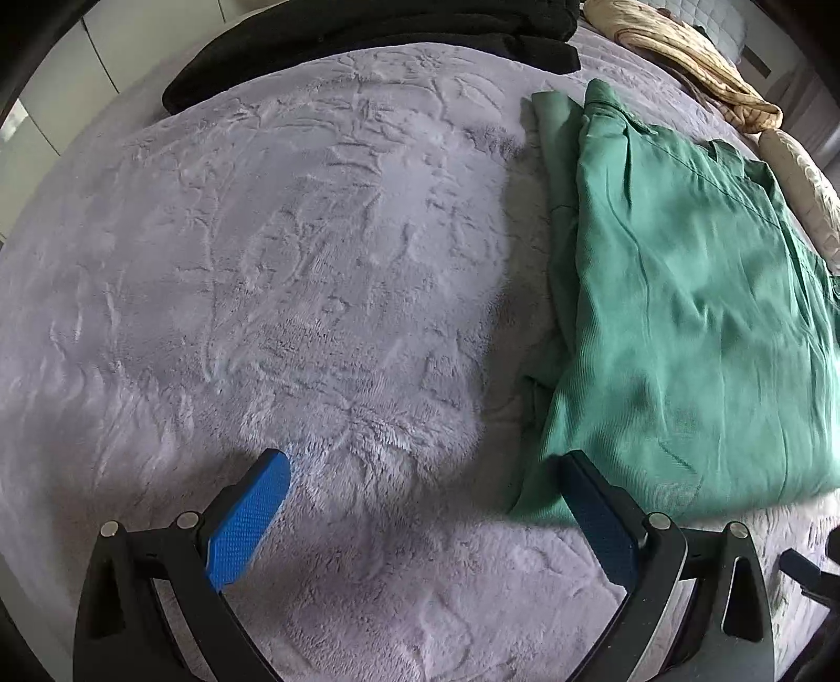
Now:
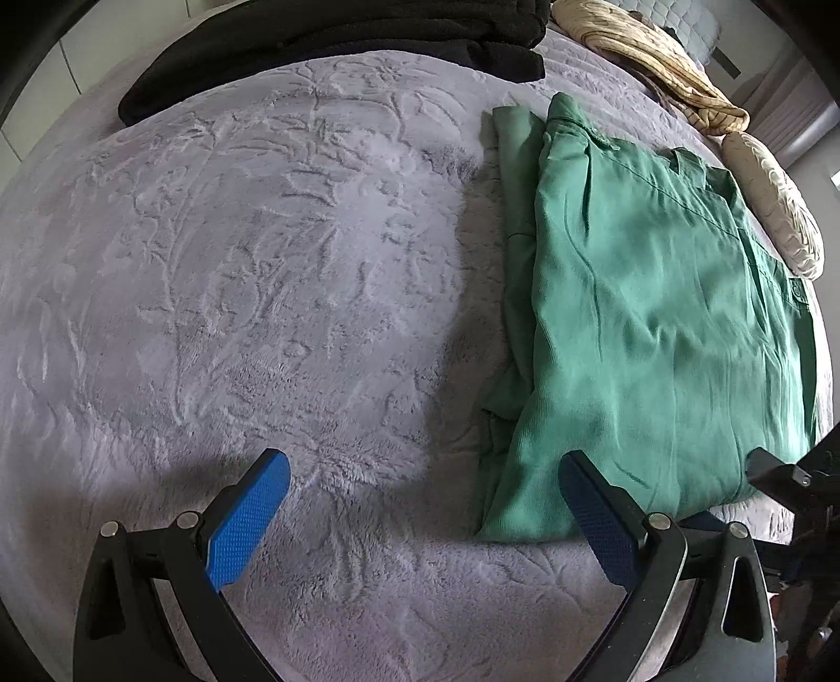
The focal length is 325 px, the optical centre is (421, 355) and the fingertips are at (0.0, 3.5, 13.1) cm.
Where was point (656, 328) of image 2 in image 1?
[703, 306]
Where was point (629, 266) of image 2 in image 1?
[673, 244]
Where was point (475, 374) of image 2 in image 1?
[520, 341]
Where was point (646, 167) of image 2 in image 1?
[685, 152]
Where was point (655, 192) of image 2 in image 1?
[695, 177]
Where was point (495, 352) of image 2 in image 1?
[540, 319]
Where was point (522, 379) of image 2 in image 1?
[567, 351]
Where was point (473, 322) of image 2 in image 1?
[518, 288]
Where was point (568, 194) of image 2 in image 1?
[609, 171]
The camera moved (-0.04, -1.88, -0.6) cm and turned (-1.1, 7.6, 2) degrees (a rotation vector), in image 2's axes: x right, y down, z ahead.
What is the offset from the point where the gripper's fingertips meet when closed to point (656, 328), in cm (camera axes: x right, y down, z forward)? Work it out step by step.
In image 1: (703, 306)
Lens distortion: too large to triangulate
Estimated depth ~ 15.8 cm
Right of the camera ~ 14.2 cm
Down from the camera ~ -1.6 cm
Offset = (right, down, depth) - fingertips = (14.2, -1.6, 15.8) - (0.0, 3.5, 13.1) = (14.2, -5.1, 2.7) cm
Between the fingers? no
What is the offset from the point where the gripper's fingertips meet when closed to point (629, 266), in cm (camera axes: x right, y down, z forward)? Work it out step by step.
In image 1: (673, 244)
Lens distortion: too large to triangulate
Estimated depth ~ 16.3 cm
Right of the camera ~ 12.7 cm
Down from the camera ~ -5.4 cm
Offset = (right, down, depth) - fingertips = (12.7, -5.4, 16.3) - (0.0, 3.5, 13.1) = (12.7, -8.9, 3.2) cm
Between the fingers? no
